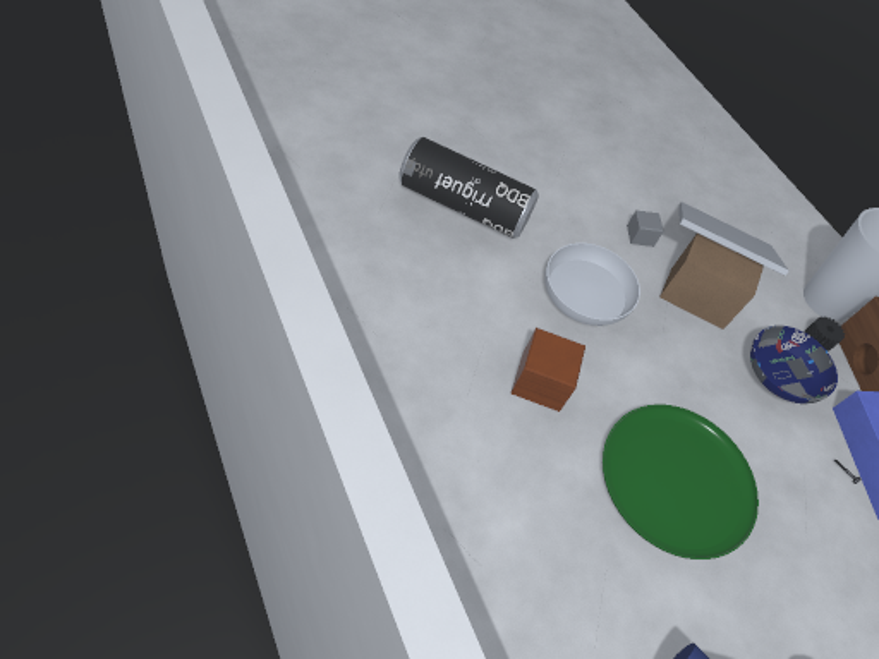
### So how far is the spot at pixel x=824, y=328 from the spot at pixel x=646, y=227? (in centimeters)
19.9 cm

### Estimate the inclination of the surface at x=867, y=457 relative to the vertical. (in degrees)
0°

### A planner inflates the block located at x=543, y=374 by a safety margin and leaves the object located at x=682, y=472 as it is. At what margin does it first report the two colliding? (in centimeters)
4.4 cm

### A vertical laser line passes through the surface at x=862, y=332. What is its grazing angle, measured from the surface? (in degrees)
0°

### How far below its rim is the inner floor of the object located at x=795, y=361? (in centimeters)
2.0 cm

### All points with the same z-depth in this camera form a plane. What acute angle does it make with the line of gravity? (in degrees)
54°

